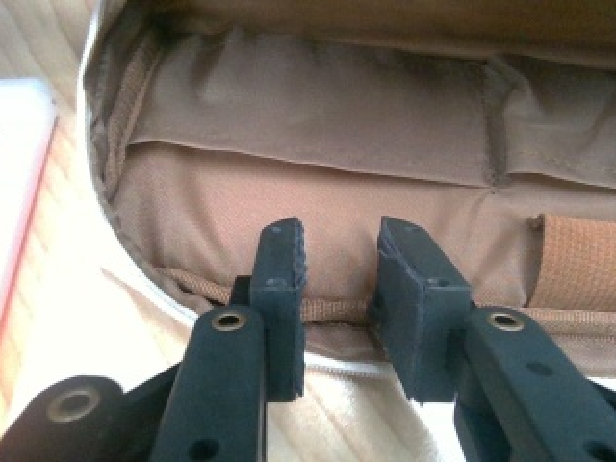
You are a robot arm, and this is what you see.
lens-to-pixel column 499, row 139 distance:
114 millimetres
pixel column 87, row 291 depth from viewpoint:
115 millimetres
pixel column 16, row 35-pixel column 472, row 166 closer to camera:
pixel column 472, row 166
